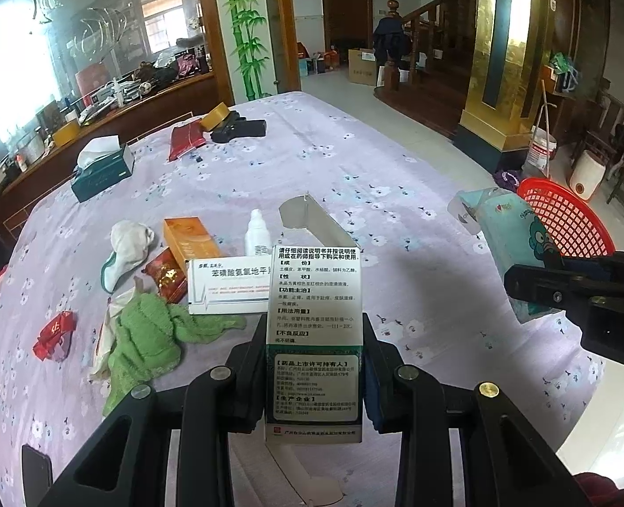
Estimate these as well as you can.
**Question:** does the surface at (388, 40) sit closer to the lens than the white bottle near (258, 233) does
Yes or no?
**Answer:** No.

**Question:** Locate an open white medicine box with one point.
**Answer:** (314, 310)

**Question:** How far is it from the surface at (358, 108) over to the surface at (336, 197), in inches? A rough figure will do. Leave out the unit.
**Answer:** 102

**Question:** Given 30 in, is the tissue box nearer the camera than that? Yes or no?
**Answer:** Yes.

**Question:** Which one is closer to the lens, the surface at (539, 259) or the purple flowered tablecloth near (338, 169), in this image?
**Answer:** surface at (539, 259)

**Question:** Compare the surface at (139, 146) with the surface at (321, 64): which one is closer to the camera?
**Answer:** surface at (139, 146)

